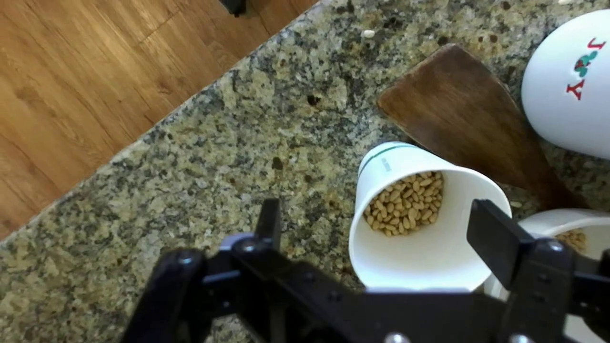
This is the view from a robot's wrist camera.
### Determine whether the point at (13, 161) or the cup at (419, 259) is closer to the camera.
The cup at (419, 259)

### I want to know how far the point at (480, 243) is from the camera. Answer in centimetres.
15cm

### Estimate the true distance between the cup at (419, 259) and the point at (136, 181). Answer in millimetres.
247mm

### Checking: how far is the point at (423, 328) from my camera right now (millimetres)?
81mm

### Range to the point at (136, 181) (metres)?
0.31m

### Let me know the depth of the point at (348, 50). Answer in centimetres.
27cm

